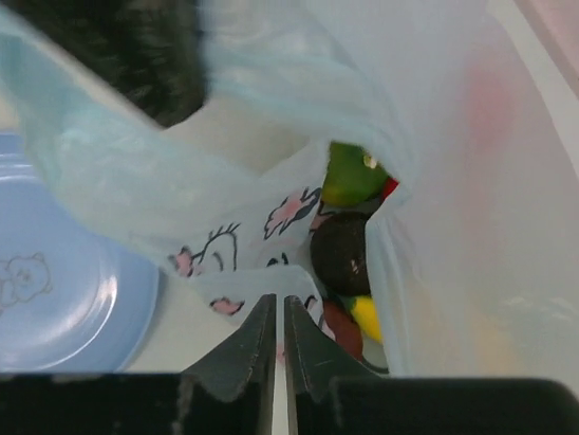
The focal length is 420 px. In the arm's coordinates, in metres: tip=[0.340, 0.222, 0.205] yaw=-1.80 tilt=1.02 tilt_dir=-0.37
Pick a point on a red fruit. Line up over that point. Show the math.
Red fruit: pixel (344, 328)
Going straight down, the gripper lands at: (226, 298)
Offset right in the picture ≈ 0.087 m
Offset up in the picture ≈ -0.023 m
Picture right, in the arm's axes = (cos(yaw), sin(yaw)) = (cos(-1.80), sin(-1.80)) = (-0.227, -0.974)
Picture up, in the arm's axes = (-sin(yaw), cos(yaw)) = (0.974, -0.227)
Move = offset right × picture right + offset up × picture up = 0.087 × (-0.227, -0.974) + (-0.023) × (0.974, -0.227) = (-0.042, -0.080) m
Goal = tip + move = (0.340, 0.222) + (-0.042, -0.080) = (0.298, 0.142) m
Length of the move = √((-0.042)² + (-0.080)²) = 0.090 m
Lined up before the move (within 0.02 m)? 0.090 ≥ 0.02, so no
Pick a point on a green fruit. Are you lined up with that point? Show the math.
Green fruit: pixel (356, 177)
Going straight down, the gripper lands at: (226, 298)
Offset right in the picture ≈ 0.096 m
Offset up in the picture ≈ 0.092 m
Picture right, in the arm's axes = (cos(yaw), sin(yaw)) = (cos(-1.80), sin(-1.80)) = (-0.227, -0.974)
Picture up, in the arm's axes = (-sin(yaw), cos(yaw)) = (0.974, -0.227)
Move = offset right × picture right + offset up × picture up = 0.096 × (-0.227, -0.974) + 0.092 × (0.974, -0.227) = (0.068, -0.114) m
Goal = tip + move = (0.340, 0.222) + (0.068, -0.114) = (0.408, 0.108) m
Length of the move = √(0.068² + (-0.114)²) = 0.133 m
Lined up (within 0.02 m)? 0.133 ≥ 0.02, so no
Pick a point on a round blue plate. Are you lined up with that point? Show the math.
Round blue plate: pixel (41, 293)
Going straight down, the gripper lands at: (226, 298)
Offset right in the picture ≈ -0.133 m
Offset up in the picture ≈ 0.004 m
Picture right, in the arm's axes = (cos(yaw), sin(yaw)) = (cos(-1.80), sin(-1.80)) = (-0.227, -0.974)
Picture up, in the arm's axes = (-sin(yaw), cos(yaw)) = (0.974, -0.227)
Move = offset right × picture right + offset up × picture up = -0.133 × (-0.227, -0.974) + 0.004 × (0.974, -0.227) = (0.034, 0.129) m
Goal = tip + move = (0.340, 0.222) + (0.034, 0.129) = (0.374, 0.351) m
Length of the move = √(0.034² + 0.129²) = 0.133 m
Lined up (within 0.02 m)? 0.133 ≥ 0.02, so no
